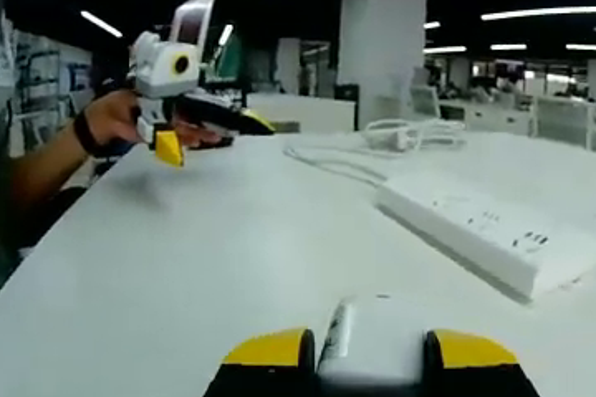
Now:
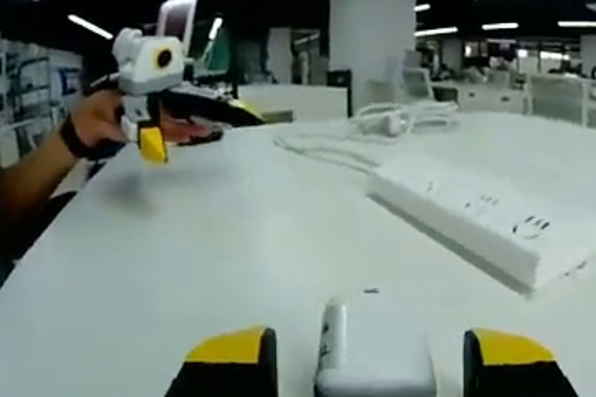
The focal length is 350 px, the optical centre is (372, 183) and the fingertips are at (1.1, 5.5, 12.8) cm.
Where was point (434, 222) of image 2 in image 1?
[438, 234]
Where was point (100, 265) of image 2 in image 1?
[112, 259]
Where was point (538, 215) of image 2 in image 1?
[537, 231]
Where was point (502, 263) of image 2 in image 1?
[502, 275]
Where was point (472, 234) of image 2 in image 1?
[475, 246]
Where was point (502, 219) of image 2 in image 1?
[503, 234]
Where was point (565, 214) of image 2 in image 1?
[562, 231]
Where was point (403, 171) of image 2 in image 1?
[409, 185]
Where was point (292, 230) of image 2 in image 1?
[299, 238]
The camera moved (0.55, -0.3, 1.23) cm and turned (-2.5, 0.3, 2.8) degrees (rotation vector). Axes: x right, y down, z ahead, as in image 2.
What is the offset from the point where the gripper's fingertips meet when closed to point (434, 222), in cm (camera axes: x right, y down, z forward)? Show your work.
Match in image 1: (438, 234)
Lens distortion: small
Without the rotation = (438, 234) rotated by (2.5, -0.3, -2.8) degrees = (438, 215)
Shift in y = 215 - 222 = -7 px, too small to triangulate
Depth by eye ≈ 26.2 cm
Right of the camera = (x - centre x) × depth / focal length = (434 - 372) × 26.2 / 350 = 4.6 cm
Down from the camera = (y - centre y) × depth / focal length = (222 - 183) × 26.2 / 350 = 2.9 cm
Offset = (right, down, depth) - fingertips = (4.6, 2.9, 26.2) - (1.1, 5.5, 12.8) = (3.5, -2.6, 13.4) cm
Is that point where the fingertips would close? no
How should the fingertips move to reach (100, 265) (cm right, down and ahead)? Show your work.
Match in image 1: (112, 259)
Lens distortion: too large to triangulate
Depth by eye ≈ 18.2 cm
Right of the camera ≈ -18.8 cm
Down from the camera ≈ 5.6 cm
Offset = (right, down, depth) - fingertips = (-18.8, 5.6, 18.2) - (1.1, 5.5, 12.8) = (-19.9, 0.1, 5.4) cm
Is that point where the fingertips would close? no
